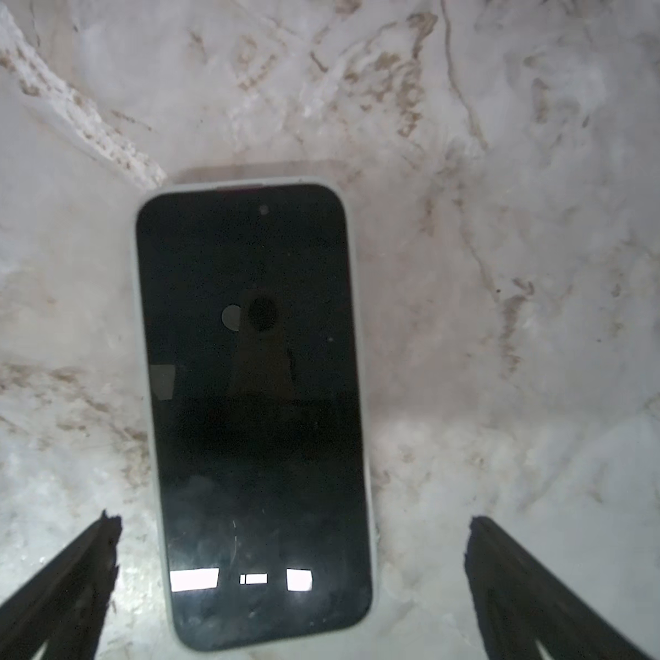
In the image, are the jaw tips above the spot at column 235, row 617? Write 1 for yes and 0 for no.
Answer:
1.
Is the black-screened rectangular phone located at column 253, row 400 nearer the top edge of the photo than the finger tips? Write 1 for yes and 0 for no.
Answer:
1.
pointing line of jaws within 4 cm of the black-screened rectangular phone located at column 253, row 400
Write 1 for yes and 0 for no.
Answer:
1
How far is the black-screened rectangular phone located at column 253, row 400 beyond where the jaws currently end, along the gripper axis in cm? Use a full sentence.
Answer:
Measured along the approach axis, the fingertips are short of the black-screened rectangular phone located at column 253, row 400 by 4.1 cm.
